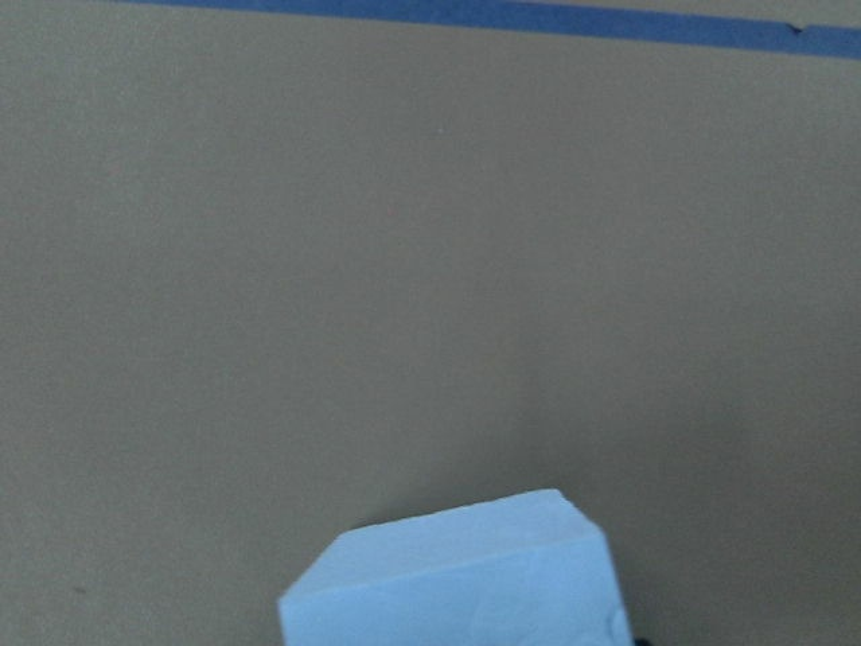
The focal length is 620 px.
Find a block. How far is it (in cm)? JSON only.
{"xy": [458, 579], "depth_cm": 11.4}
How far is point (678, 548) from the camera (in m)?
0.172
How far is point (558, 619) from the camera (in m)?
0.112
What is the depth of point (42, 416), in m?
0.191
